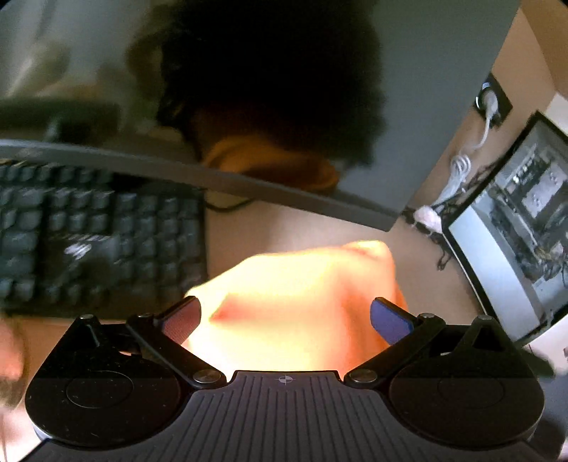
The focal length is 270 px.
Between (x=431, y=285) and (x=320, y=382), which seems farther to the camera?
(x=431, y=285)

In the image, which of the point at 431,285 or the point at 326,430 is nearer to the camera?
the point at 326,430

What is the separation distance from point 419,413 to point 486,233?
598mm

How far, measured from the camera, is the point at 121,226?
184mm

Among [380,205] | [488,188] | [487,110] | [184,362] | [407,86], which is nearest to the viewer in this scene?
[184,362]

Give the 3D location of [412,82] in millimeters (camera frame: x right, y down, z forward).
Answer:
(97, -117, 162)

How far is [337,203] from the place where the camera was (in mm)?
235

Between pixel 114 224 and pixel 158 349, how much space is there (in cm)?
15.4

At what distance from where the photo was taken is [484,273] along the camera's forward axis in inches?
18.12

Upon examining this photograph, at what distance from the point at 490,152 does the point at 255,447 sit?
720 millimetres

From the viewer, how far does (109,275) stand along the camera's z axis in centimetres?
17.0

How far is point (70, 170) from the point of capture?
16.6 centimetres

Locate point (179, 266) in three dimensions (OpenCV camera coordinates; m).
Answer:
(-0.085, 0.024, 0.202)

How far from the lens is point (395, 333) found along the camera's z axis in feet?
0.353

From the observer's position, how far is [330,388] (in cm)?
5.7

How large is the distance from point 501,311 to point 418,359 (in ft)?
1.775

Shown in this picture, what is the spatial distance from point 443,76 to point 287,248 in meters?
0.251

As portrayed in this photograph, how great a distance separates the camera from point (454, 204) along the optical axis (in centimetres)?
55.3

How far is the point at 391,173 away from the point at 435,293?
30.1 centimetres

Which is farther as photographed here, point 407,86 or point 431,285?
point 431,285

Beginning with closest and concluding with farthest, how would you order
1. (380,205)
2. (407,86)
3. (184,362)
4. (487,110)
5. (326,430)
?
(326,430) < (184,362) < (407,86) < (380,205) < (487,110)

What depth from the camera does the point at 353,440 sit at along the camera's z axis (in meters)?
0.040

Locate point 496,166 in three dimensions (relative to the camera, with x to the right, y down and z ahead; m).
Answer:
(0.480, -0.159, 0.450)
